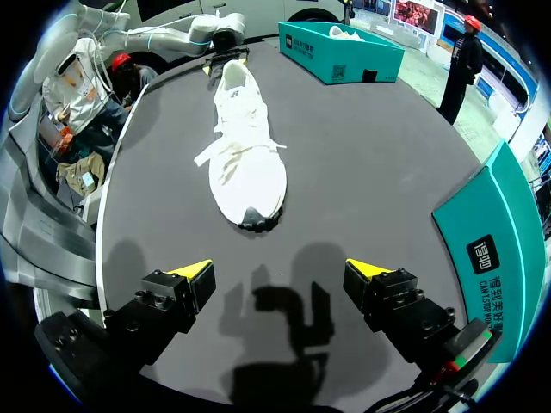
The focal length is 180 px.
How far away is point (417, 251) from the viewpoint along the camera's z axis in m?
0.20

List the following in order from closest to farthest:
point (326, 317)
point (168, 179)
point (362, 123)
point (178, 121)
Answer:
point (326, 317) < point (168, 179) < point (362, 123) < point (178, 121)

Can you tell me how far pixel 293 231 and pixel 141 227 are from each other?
26.0 cm

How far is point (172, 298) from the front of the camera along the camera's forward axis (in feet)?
0.20

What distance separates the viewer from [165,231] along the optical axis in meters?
0.24

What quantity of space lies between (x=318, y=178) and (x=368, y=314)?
0.22 m

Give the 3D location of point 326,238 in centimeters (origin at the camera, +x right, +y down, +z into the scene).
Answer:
(6.2, 5.3, 22.8)

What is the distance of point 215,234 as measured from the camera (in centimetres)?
24.0

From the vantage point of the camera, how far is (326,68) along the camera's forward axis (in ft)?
1.23

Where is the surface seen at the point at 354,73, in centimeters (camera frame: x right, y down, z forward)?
(20.8, -34.7, 39.1)

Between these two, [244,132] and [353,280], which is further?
[244,132]

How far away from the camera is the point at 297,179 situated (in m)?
0.27

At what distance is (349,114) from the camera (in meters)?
0.35

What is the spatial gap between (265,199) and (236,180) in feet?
0.14

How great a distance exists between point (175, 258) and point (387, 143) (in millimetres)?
421

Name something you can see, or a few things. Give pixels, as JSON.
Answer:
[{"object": "empty box", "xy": [496, 257]}]

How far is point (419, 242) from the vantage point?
0.21 metres

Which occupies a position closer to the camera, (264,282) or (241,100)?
(264,282)
